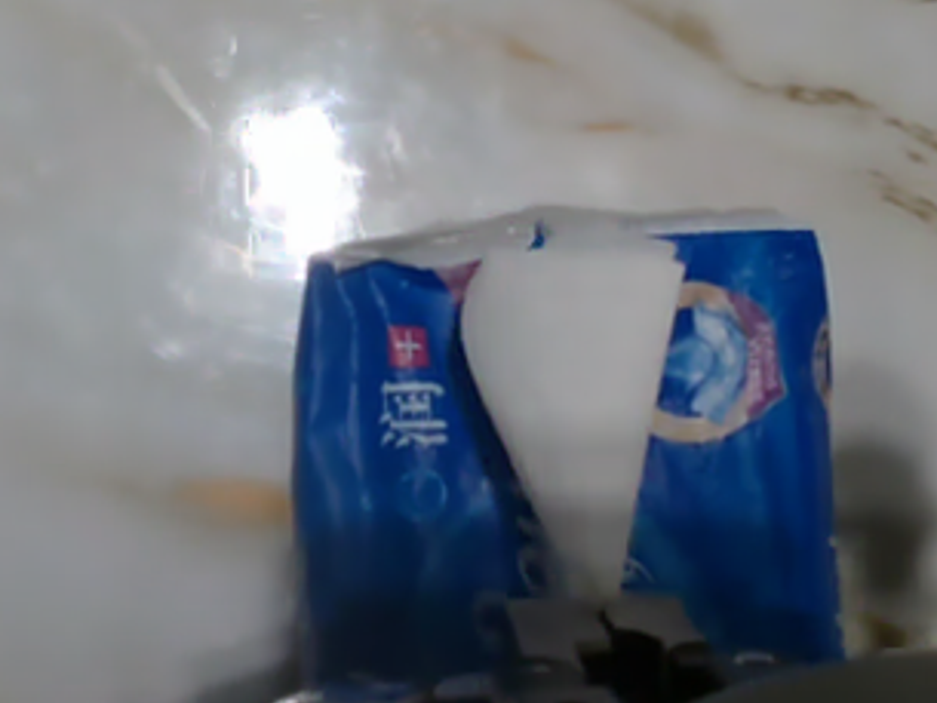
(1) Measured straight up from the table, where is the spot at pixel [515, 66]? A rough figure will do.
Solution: 0 inches
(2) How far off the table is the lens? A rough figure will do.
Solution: 12 inches
